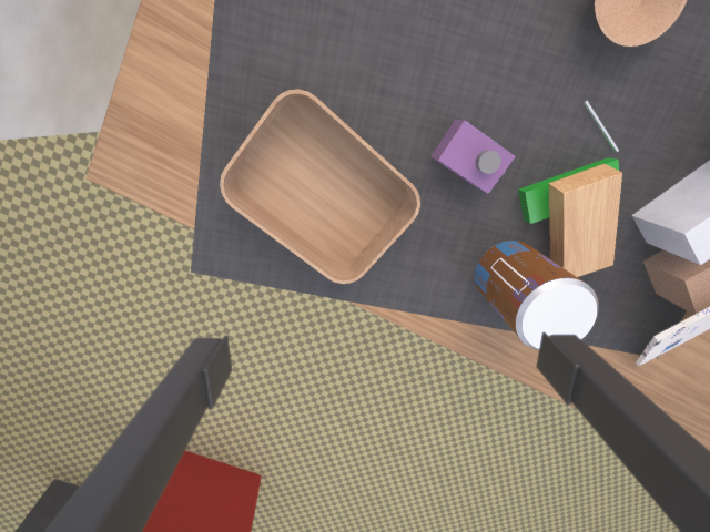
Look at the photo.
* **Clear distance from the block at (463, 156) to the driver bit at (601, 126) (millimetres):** 86
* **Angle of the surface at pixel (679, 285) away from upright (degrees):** 0
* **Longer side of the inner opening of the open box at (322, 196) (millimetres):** 150
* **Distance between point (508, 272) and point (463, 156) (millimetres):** 118
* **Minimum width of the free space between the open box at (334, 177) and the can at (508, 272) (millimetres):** 105
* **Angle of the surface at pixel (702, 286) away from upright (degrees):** 90
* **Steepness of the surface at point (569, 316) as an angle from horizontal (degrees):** 0
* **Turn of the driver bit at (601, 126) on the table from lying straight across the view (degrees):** 46
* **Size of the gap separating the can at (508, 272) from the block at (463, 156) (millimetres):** 66
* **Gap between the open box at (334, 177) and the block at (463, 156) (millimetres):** 33
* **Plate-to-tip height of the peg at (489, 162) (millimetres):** 9
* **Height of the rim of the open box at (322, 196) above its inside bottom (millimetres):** 50
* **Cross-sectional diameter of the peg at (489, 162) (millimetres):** 21
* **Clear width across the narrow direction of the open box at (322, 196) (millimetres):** 112
